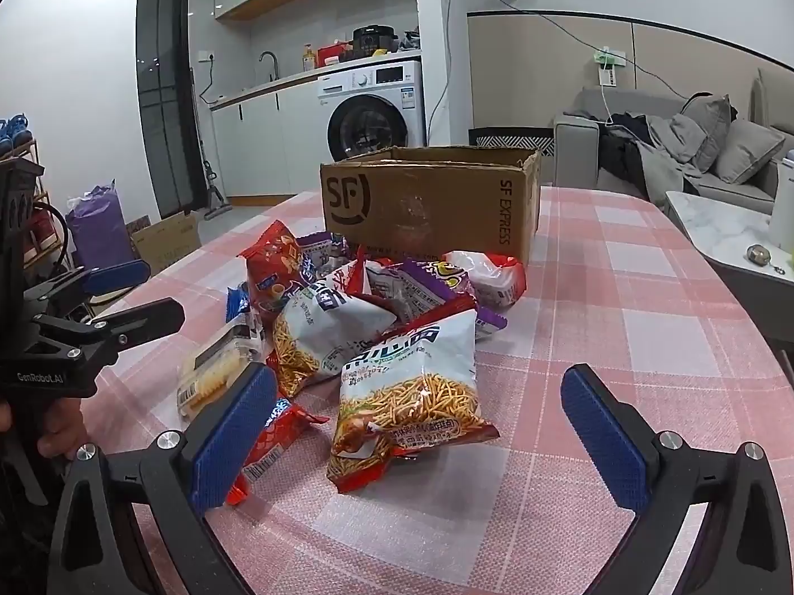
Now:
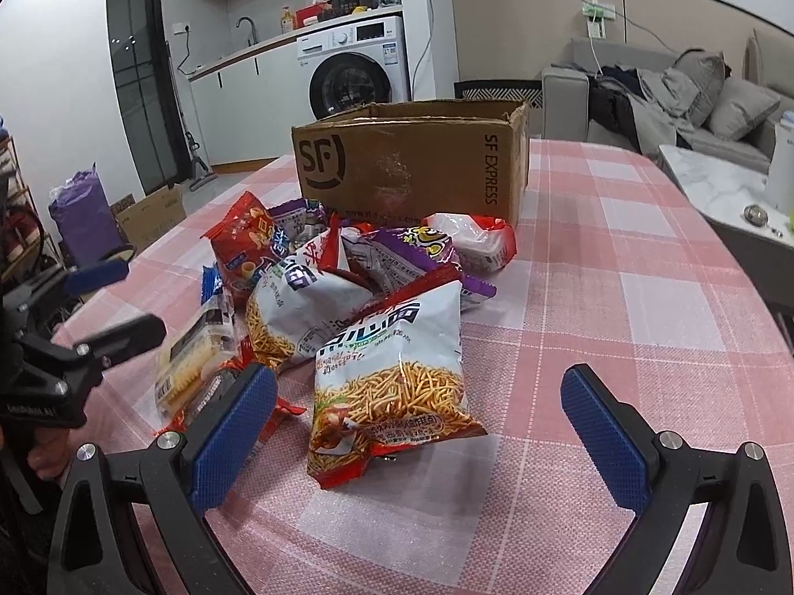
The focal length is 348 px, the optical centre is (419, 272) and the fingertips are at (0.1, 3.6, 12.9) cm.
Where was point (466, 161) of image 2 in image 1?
[482, 203]
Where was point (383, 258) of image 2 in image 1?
[407, 286]
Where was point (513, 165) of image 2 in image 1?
[525, 209]
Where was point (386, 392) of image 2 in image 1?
[409, 399]
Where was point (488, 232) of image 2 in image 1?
[501, 269]
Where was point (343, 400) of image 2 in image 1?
[368, 407]
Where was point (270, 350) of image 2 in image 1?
[296, 364]
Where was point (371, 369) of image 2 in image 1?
[395, 380]
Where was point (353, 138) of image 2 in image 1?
[379, 177]
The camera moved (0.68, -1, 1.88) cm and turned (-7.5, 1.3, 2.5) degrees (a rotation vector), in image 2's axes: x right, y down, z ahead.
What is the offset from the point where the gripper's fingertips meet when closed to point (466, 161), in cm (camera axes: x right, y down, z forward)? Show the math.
Same point in image 1: (482, 203)
Lens distortion: small
With the camera's turn undone = (482, 203) rotated by (7.5, -1.3, -2.5) degrees = (472, 152)
Parallax in y = 152 − 161 = -9 px, too small to triangulate
Estimated depth ≈ 22.8 cm
Right of the camera ≈ 3.2 cm
Down from the camera ≈ -7.7 cm
From the fingertips = (right, down, depth) − fingertips = (3.2, -7.7, 22.8) − (0.1, 3.6, 12.9) = (3.1, -11.3, 9.9) cm
Is that point where the fingertips would close? no
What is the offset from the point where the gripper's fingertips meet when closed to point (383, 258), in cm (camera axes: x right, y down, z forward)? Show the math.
Same point in image 1: (407, 286)
Lens distortion: small
With the camera's turn undone = (407, 286) rotated by (7.5, -1.3, -2.5) degrees = (399, 241)
Parallax in y = 241 − 258 = -17 px
Pixels from centre = 241 − 272 = -31 px
Depth = (focal length × move down − pixels from centre × move ahead) / parallax = (348 × (-1) − (-31) × 1.88) / (-17) = (-348 − (-58.28)) / (-17) = -289.72 / (-17) = 17.0 cm
Right of the camera = (x − centre x) × depth / focal length = (383 − 419) × 17.0 / 348 = -1.8 cm
Down from the camera = (y − centre y) × depth / focal length = (258 − 272) × 17.0 / 348 = -0.7 cm
From the fingertips = (right, down, depth) − fingertips = (-1.8, -0.7, 17.0) − (0.1, 3.6, 12.9) = (-1.9, -4.3, 4.1) cm
Is that point where the fingertips would close? no
